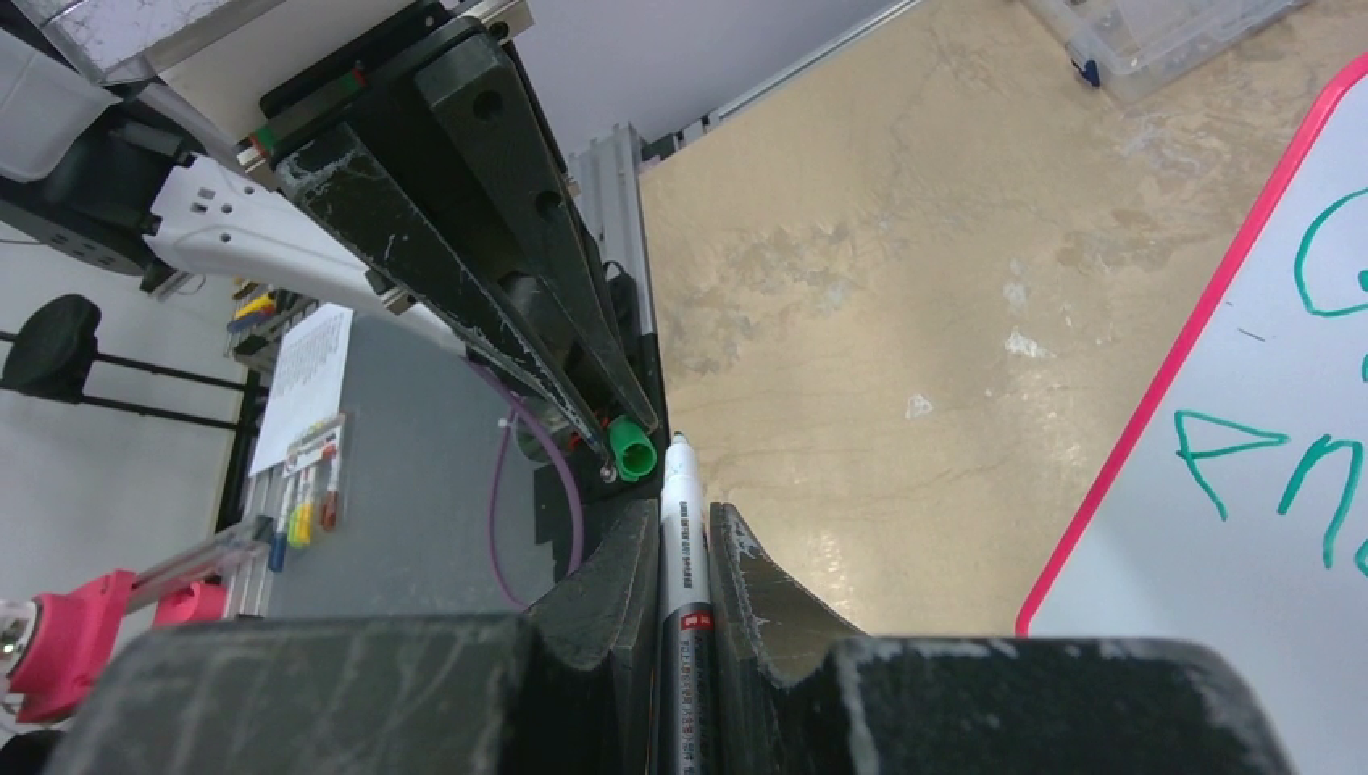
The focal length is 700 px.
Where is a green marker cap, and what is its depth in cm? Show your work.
Position in the image: (634, 451)
Opposite edges: (623, 417), (641, 476)
Apparent size = √((641 - 623)² + (476 - 417)²) = 62 px
True size ≈ 2.1 cm
Depth = focal length · true size / apparent size = 700 · 2.1 / 62 = 23.7 cm
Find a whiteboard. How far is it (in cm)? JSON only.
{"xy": [1213, 548], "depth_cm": 26.4}
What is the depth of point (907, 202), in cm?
49.7
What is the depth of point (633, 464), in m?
0.231
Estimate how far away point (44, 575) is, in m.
2.008
